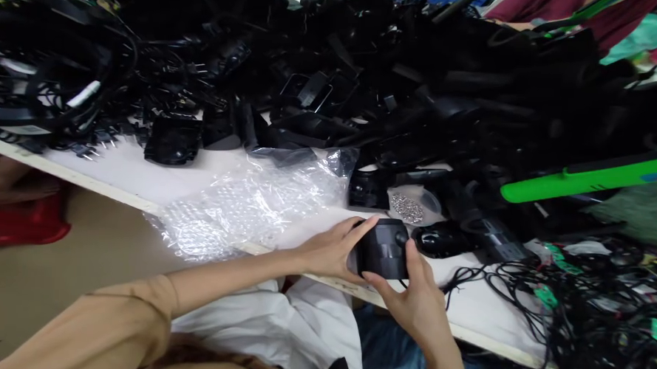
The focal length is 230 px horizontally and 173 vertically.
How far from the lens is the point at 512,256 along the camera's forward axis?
16.96 inches

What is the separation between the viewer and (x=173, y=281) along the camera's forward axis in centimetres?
23.6

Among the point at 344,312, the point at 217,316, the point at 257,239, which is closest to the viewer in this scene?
the point at 257,239

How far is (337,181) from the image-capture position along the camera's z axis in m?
0.427

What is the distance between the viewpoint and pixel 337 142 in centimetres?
43.3

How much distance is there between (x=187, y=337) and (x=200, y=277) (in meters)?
0.206

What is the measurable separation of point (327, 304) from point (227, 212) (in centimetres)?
33.1

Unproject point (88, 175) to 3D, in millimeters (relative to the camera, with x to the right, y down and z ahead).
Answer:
(-363, -18, 309)

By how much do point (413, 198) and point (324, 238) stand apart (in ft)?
0.757

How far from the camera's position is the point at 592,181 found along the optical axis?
0.937 feet

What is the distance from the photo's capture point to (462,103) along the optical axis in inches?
17.73

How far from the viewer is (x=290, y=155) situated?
373 mm

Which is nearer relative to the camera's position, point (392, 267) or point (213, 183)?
point (392, 267)

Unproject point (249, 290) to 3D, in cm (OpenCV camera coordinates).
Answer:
(-15.6, 27.4, 43.1)

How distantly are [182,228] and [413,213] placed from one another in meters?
0.389

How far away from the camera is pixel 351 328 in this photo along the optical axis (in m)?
0.440

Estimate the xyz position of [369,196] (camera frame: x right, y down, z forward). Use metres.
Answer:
(0.074, 0.030, 0.441)

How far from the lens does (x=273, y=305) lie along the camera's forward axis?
1.437ft

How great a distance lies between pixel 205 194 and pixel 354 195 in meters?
0.259

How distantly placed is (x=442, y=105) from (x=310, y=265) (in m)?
0.434

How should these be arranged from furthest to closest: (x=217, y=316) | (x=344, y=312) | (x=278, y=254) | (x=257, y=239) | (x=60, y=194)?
(x=60, y=194) > (x=344, y=312) > (x=217, y=316) > (x=257, y=239) > (x=278, y=254)

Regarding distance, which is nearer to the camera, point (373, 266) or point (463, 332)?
point (373, 266)

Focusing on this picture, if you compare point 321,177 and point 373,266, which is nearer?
point 373,266
